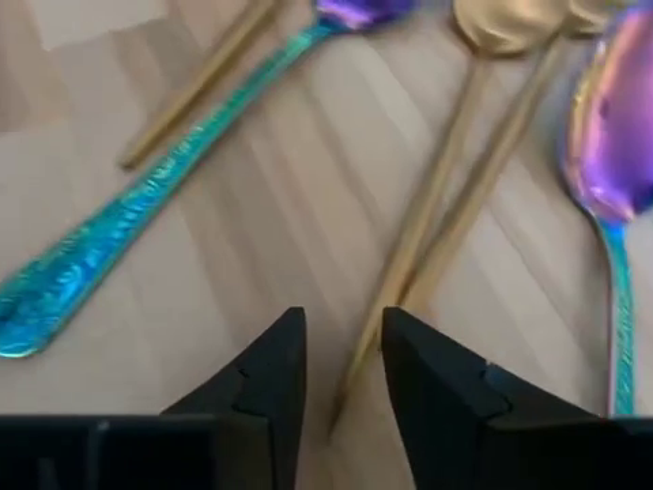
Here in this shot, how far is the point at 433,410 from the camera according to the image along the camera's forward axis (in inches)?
2.99

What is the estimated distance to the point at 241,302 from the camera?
0.116 m

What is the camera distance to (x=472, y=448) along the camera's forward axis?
6.3cm

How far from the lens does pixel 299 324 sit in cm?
9.3

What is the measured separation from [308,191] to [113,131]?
0.061m

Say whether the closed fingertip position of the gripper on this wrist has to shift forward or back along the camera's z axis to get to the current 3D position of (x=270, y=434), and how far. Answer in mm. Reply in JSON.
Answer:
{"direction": "back", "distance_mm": 57}

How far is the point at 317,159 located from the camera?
0.134m

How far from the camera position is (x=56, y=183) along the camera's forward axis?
12.0 centimetres

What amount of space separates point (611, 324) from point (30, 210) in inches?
6.53

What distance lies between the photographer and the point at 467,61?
6.13 inches

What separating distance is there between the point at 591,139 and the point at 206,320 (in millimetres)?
124

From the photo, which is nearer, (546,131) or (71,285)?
(71,285)

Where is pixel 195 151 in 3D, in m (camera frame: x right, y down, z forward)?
(-0.038, -0.027, 0.127)

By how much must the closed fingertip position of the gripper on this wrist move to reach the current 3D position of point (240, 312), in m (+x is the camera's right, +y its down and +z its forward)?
(-0.029, -0.001, 0.005)

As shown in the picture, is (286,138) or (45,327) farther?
(286,138)

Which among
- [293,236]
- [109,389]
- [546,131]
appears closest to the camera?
[109,389]

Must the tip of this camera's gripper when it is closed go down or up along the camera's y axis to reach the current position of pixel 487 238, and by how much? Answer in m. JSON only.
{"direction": "up", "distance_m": 0.021}

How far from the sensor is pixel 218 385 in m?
0.065

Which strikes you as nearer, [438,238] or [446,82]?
[438,238]

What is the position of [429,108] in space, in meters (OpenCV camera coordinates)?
(0.034, -0.045, 0.147)

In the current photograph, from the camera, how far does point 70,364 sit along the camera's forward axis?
4.11 inches

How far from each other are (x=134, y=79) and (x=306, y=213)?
7.0cm

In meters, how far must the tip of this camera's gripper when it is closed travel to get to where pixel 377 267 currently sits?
0.021

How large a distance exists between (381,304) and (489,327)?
0.031 metres

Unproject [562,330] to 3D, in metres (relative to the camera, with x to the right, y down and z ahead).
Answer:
(0.066, 0.024, 0.126)

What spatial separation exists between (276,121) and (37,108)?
72mm

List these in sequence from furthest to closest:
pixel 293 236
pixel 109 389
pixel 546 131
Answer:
pixel 546 131 → pixel 293 236 → pixel 109 389
